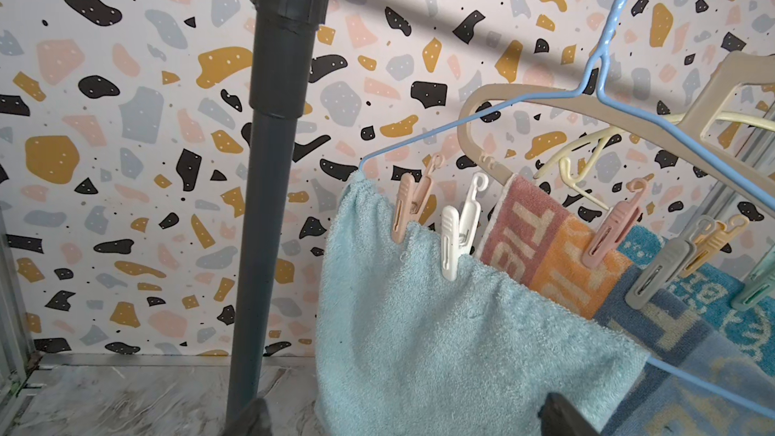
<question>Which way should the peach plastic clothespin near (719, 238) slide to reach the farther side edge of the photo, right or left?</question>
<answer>Left</answer>
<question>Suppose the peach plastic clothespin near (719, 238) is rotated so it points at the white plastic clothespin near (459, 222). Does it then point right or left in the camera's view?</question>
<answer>Left</answer>
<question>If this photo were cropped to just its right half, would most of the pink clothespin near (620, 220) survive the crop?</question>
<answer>Yes</answer>
